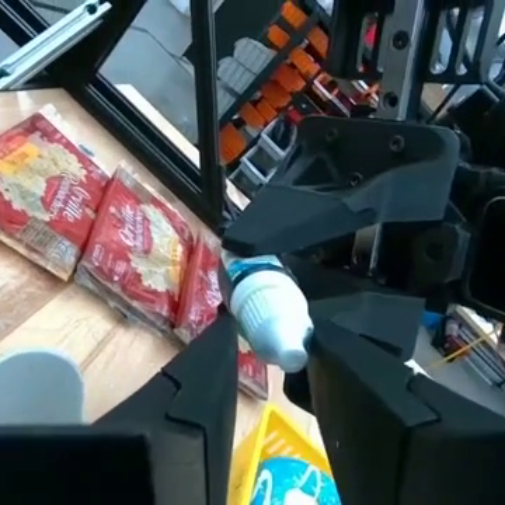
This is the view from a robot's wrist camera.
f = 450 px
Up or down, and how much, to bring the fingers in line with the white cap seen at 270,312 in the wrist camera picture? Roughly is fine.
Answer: That's 1 centimetre up, gripper frame.
